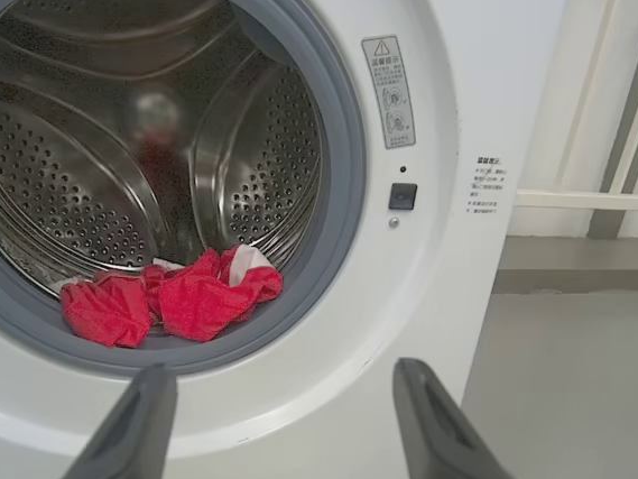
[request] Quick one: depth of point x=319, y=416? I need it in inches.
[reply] approximately 19.1 in
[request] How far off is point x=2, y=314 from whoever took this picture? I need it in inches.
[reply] approximately 15.9 in
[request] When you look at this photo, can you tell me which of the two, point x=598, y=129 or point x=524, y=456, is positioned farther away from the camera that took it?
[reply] point x=598, y=129
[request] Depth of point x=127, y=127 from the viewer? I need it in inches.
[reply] approximately 28.2 in
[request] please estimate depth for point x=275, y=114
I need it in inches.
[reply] approximately 29.4 in
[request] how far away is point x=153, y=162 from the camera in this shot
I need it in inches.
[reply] approximately 28.9 in
